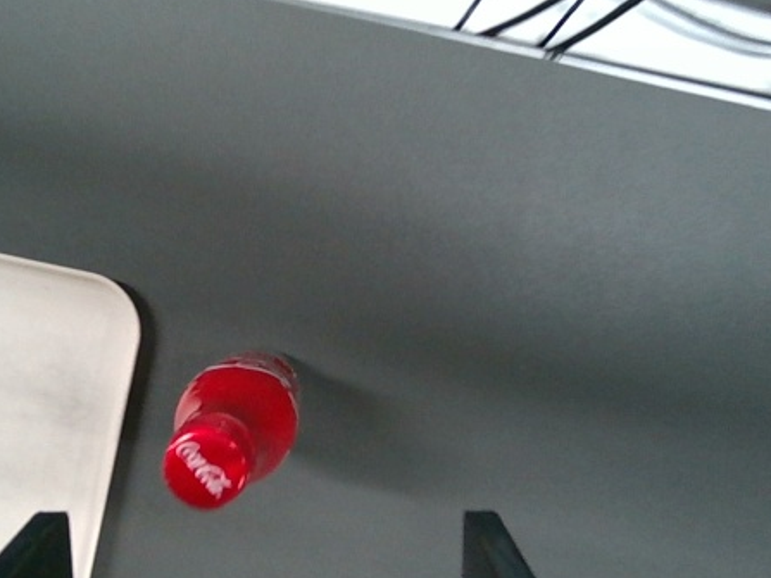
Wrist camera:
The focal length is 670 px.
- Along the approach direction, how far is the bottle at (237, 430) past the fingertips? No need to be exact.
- ~6 cm.
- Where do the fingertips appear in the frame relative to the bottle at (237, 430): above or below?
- Below.
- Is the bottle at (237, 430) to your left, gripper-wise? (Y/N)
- Y.
